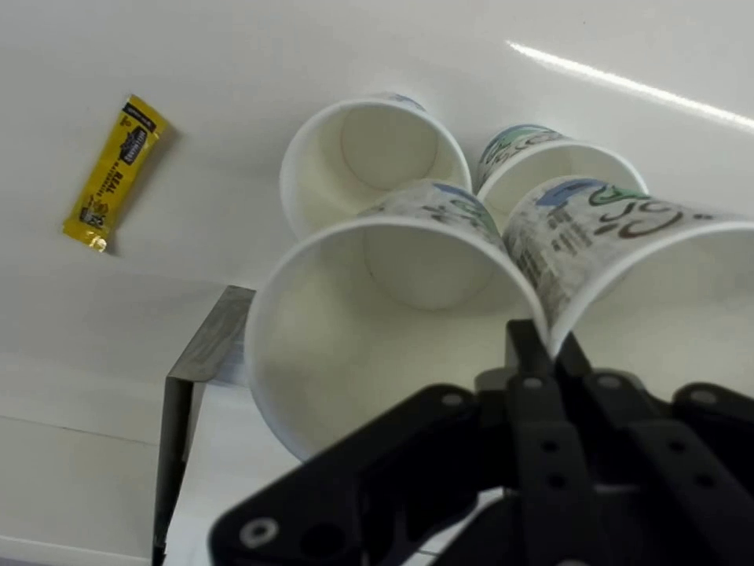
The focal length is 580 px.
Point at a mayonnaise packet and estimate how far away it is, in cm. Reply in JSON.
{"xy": [115, 172], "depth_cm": 36.3}
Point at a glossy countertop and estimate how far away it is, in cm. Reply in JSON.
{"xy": [716, 31], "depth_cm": 33.8}
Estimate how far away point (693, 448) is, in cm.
9.7
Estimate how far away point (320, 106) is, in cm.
35.5
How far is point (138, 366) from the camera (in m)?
0.439
